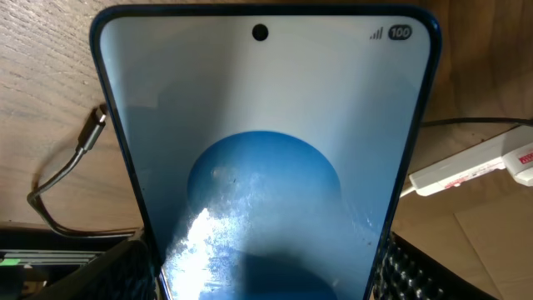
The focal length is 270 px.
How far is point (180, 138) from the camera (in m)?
0.07
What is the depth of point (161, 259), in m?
0.09
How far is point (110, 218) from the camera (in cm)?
29.9
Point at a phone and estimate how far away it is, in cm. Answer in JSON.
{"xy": [267, 95], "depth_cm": 6.7}
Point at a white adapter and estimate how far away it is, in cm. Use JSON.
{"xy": [504, 152], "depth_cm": 30.6}
